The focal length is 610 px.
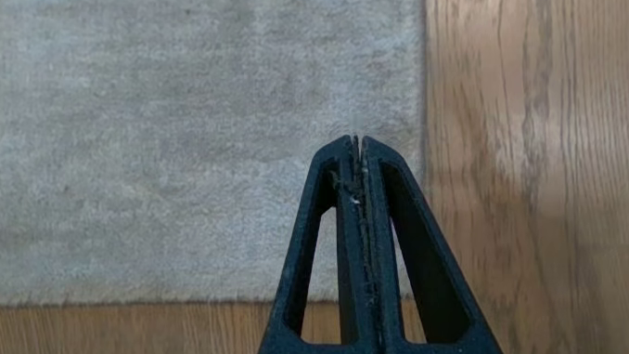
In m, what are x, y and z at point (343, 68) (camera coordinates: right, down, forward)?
(0.026, -0.101, 0.567)

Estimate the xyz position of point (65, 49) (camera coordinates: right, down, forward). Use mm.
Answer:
(-243, -123, 576)

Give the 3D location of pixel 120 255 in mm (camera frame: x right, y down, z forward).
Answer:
(-192, 78, 580)

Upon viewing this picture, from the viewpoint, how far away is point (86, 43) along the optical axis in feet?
1.887

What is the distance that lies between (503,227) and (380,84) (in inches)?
7.15

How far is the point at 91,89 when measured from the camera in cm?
57.7

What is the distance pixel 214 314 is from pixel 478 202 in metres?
0.281

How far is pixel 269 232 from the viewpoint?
1.861 ft

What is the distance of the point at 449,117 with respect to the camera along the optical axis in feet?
1.892

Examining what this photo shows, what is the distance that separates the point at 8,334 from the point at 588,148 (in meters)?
0.607

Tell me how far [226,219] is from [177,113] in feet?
0.369

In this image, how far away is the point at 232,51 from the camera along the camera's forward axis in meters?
0.571

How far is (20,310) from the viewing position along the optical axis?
23.58 inches

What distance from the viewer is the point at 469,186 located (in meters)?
0.578

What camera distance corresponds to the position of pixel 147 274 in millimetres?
579

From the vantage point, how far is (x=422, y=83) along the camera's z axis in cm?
57.1

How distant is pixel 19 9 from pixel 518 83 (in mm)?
487

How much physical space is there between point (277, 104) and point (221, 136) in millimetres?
62
